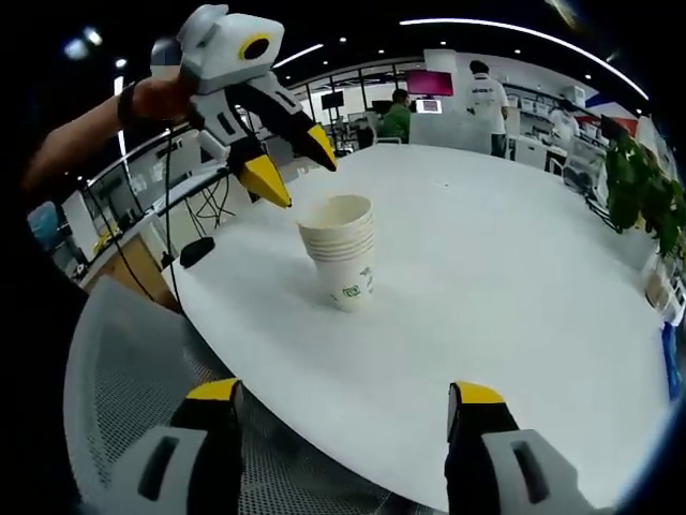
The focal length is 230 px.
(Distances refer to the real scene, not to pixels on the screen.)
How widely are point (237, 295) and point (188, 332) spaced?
104 millimetres

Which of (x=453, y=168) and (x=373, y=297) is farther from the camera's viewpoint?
(x=453, y=168)

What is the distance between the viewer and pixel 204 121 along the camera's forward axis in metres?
0.119

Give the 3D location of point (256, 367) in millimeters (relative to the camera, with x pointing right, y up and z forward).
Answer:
(-100, -106, 228)

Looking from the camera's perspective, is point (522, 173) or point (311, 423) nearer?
point (311, 423)

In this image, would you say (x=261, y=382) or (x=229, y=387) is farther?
(x=261, y=382)

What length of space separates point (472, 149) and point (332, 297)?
1.062 meters

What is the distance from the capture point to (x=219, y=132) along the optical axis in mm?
127

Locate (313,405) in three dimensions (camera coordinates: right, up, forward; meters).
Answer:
(-0.029, -0.125, 0.189)

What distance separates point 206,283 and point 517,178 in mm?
936

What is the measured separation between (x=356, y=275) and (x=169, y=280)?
0.449 m

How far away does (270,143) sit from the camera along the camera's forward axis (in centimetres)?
357.9

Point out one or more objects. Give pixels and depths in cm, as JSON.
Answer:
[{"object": "white table", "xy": [515, 279], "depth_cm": 25.4}]

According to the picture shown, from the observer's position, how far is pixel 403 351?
0.218 meters

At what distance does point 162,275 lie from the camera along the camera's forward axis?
433mm

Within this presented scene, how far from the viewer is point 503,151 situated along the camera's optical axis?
173.7 cm

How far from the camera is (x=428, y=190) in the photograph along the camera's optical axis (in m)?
0.510

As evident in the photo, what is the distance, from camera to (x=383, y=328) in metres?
0.244
